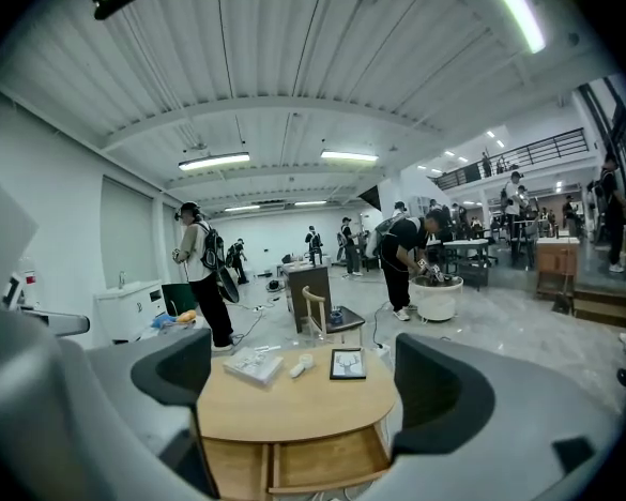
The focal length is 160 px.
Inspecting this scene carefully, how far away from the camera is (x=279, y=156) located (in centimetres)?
304.4

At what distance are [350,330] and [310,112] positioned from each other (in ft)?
7.972

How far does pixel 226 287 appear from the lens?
1553 mm

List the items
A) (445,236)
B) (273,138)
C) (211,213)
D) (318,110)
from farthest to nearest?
(211,213) > (445,236) > (273,138) > (318,110)

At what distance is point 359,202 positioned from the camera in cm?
536.9

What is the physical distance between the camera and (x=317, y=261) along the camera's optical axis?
215.6 centimetres

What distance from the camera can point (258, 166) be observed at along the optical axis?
3.274 metres

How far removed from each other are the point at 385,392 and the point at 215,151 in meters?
3.539

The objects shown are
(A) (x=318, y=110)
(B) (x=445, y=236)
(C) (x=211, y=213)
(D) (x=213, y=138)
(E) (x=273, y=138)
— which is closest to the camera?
(A) (x=318, y=110)

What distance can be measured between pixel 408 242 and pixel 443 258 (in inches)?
91.15

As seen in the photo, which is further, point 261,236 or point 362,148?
point 261,236

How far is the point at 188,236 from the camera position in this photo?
131.9cm

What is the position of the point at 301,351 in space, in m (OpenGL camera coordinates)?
(-0.060, -0.558, -0.801)

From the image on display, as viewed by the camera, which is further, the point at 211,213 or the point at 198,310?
the point at 211,213

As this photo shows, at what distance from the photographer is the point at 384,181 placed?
4.401 metres

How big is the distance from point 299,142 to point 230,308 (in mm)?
3424

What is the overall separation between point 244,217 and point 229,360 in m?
4.490

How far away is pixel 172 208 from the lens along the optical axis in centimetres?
358.9

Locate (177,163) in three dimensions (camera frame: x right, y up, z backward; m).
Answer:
(-2.514, 1.669, -2.246)

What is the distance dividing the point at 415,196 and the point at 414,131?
2.784 metres

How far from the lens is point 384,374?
56.0 centimetres

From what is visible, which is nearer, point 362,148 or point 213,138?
point 213,138

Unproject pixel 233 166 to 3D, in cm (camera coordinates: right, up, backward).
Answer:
(-167.8, 182.5, -303.6)
